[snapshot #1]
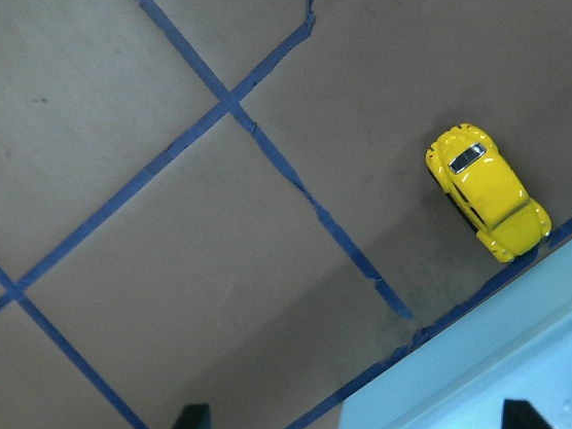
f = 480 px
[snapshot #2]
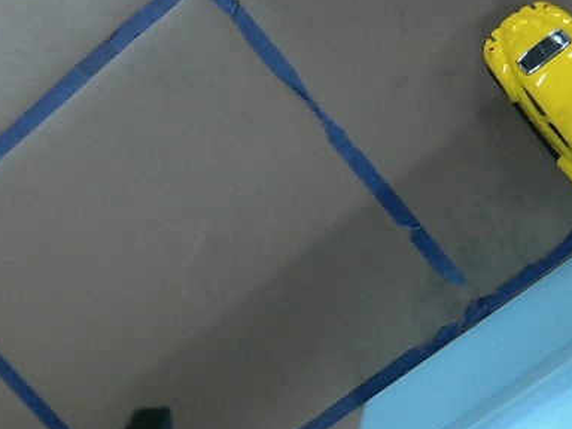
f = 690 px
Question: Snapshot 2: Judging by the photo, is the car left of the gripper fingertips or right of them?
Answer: Right

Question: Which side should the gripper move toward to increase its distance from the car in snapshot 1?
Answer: Left

